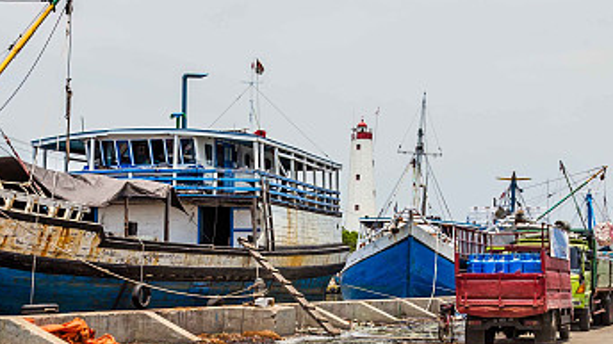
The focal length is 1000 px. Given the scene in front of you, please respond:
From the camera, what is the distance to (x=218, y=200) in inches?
1223

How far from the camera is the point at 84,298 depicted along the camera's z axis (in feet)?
80.2

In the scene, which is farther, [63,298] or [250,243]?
[250,243]

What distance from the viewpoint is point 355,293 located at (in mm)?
39536

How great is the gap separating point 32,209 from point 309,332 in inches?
307

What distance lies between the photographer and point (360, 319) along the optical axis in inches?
1242

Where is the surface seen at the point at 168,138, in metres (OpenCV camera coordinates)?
(-4.22, -1.03, 30.61)

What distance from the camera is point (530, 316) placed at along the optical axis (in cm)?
2039

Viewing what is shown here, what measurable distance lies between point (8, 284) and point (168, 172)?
8.70m

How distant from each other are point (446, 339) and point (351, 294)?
17.8 m

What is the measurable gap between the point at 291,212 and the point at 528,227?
29.3ft

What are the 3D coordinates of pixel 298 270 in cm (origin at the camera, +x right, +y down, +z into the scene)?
(-29, 345, 3513)

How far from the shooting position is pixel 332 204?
133 feet

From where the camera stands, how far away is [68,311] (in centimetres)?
2443

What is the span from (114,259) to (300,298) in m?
4.78

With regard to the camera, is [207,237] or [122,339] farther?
[207,237]

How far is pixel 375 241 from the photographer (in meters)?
38.2

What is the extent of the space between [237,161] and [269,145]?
1257 millimetres

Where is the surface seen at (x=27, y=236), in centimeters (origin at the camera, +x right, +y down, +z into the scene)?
(-627, 145, 2249)

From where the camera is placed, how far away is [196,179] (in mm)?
30497

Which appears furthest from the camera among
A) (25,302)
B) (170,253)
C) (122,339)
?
(170,253)

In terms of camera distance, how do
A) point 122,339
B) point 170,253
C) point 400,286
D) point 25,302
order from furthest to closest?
point 400,286 → point 170,253 → point 25,302 → point 122,339

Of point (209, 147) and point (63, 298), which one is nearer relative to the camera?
point (63, 298)
